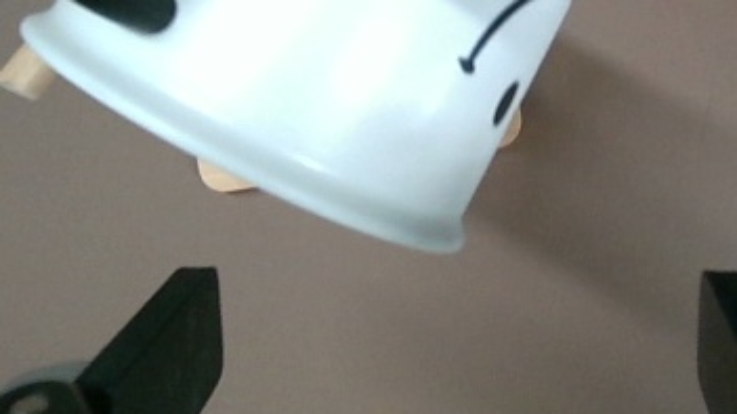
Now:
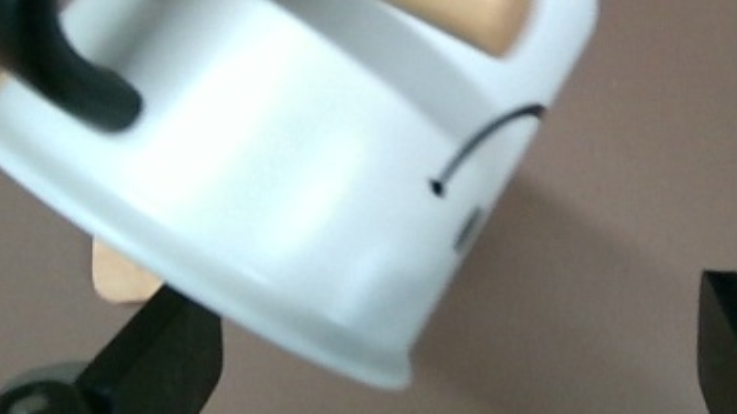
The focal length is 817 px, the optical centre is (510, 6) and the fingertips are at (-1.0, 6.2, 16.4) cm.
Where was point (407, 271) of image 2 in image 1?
[449, 146]
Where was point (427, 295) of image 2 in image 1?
[472, 167]
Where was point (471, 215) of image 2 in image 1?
[508, 90]
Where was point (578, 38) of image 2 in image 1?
out of view
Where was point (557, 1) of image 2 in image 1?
out of view
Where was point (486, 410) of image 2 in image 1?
[569, 273]
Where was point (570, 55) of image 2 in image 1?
out of view
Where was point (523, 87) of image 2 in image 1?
out of view
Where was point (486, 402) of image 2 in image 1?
[569, 266]
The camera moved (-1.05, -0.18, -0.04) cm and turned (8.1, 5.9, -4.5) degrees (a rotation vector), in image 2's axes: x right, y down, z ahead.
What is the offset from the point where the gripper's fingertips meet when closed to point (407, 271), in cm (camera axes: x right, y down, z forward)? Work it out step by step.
Match in image 1: (449, 146)
Lens distortion: small
Without the rotation = (449, 146) rotated by (-8.1, -5.9, 4.5) degrees = (344, 263)
Shift in x = 344 - 407 = -63 px
Pixels from centre = 344 - 510 = -166 px
Depth = (focal length * move right - pixels from centre * move ahead) / shift = (817 * (-1.05) - (-166) * (-0.04)) / (-63) = (-857.85 - 6.64) / (-63) = -864.49 / (-63) = 13.7 cm
Right of the camera = (x - centre x) * depth / focal length = (407 - 510) * 13.7 / 817 = -1.7 cm
Down from the camera = (y - centre y) * depth / focal length = (271 - 6) * 13.7 / 817 = 4.4 cm
Offset = (right, down, depth) - fingertips = (-1.7, 4.4, 13.7) - (-1.0, 6.2, 16.4) = (-0.7, -1.8, -2.7) cm
Between the fingers? no
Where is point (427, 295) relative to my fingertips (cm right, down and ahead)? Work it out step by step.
Match in image 1: (472, 167)
Lens distortion: small
Without the rotation = (472, 167) rotated by (-8.1, -5.9, 4.5) degrees = (366, 287)
Shift in x = 366 - 427 = -61 px
Pixels from centre = 366 - 510 = -144 px
Depth = (focal length * move right - pixels from centre * move ahead) / shift = (817 * (-1.05) - (-144) * (-0.04)) / (-61) = (-857.85 - 5.76) / (-61) = -863.61 / (-61) = 14.2 cm
Right of the camera = (x - centre x) * depth / focal length = (427 - 510) * 14.2 / 817 = -1.4 cm
Down from the camera = (y - centre y) * depth / focal length = (295 - 6) * 14.2 / 817 = 5.0 cm
Offset = (right, down, depth) - fingertips = (-1.4, 5.0, 14.2) - (-1.0, 6.2, 16.4) = (-0.4, -1.2, -2.2) cm
Between the fingers? maybe
